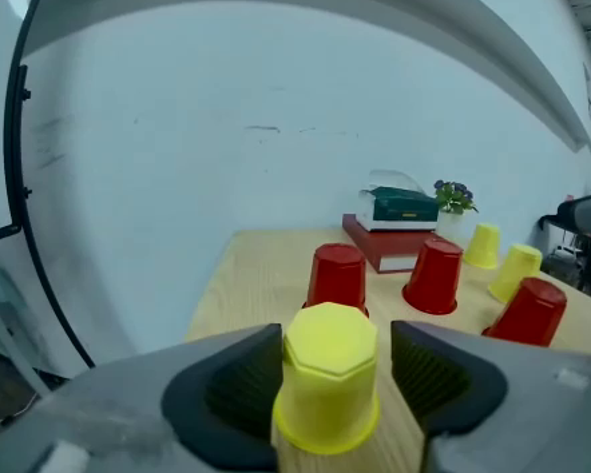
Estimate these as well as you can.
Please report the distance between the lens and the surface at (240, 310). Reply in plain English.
The camera depth at the surface at (240, 310) is 22.2 centimeters.
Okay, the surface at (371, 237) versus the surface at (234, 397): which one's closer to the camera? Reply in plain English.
When the surface at (371, 237) and the surface at (234, 397) are compared by distance to the camera, the closer is the surface at (234, 397).
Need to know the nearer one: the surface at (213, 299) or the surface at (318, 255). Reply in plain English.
In this photo, of the surface at (213, 299) and the surface at (318, 255), the one closer to the camera is the surface at (318, 255).
